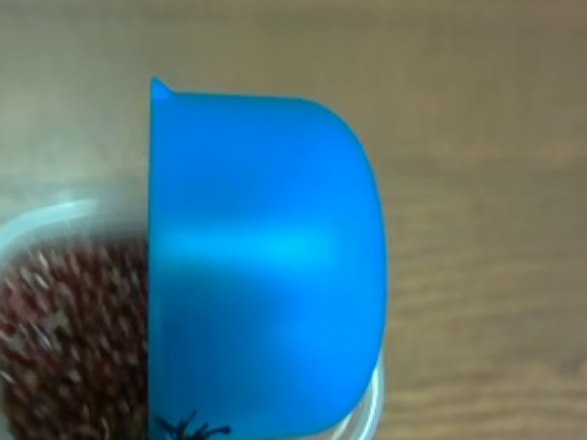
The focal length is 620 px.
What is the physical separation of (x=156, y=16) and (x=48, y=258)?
0.471ft

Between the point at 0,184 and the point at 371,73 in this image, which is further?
the point at 371,73

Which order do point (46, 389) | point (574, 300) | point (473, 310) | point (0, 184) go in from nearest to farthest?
point (46, 389)
point (0, 184)
point (473, 310)
point (574, 300)

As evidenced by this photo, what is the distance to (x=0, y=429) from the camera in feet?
0.667

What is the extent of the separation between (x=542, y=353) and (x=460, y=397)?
5.8cm

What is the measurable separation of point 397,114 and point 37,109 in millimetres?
193

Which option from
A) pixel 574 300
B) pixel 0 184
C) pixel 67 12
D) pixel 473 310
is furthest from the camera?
pixel 574 300

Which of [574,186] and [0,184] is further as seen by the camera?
[574,186]

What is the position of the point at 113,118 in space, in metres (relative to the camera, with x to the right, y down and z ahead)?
(-0.088, -0.050, 0.291)

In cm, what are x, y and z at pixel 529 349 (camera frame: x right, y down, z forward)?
(12.7, 7.2, 36.8)

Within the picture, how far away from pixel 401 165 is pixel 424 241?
43 millimetres

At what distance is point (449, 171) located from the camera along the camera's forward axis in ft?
1.193

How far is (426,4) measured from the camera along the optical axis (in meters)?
0.374

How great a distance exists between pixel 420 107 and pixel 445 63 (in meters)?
0.032

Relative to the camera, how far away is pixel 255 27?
1.080 ft

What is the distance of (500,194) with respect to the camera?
375 millimetres

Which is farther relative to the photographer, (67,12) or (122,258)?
(67,12)

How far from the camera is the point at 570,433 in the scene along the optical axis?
372 millimetres

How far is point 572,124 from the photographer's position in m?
0.403

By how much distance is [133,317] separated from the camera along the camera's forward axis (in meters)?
0.238

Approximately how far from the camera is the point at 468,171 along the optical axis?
369 mm

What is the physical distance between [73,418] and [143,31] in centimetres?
19.0

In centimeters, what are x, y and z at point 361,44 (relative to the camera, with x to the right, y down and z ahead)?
(3.5, -9.6, 35.3)
